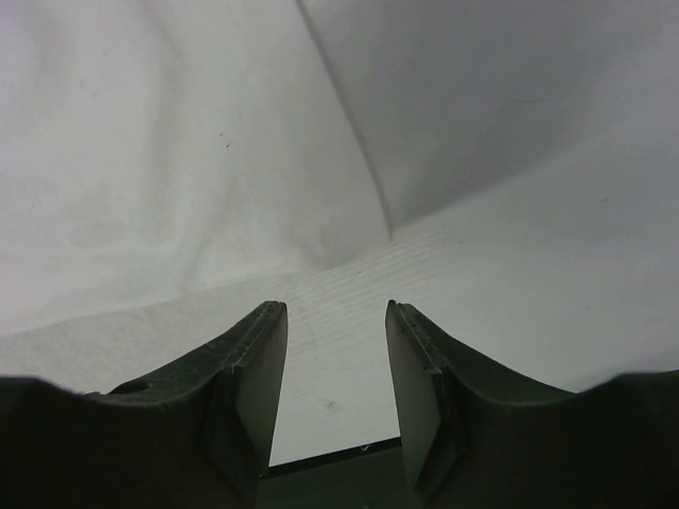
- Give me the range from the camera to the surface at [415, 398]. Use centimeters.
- about 10.3 centimeters
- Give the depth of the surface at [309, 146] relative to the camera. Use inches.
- about 6.0 inches
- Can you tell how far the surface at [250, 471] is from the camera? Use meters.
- about 0.096 meters
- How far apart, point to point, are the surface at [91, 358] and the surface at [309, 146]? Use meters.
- about 0.193 meters
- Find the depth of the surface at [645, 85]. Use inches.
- about 5.3 inches
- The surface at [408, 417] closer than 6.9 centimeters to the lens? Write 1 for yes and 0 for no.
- 0
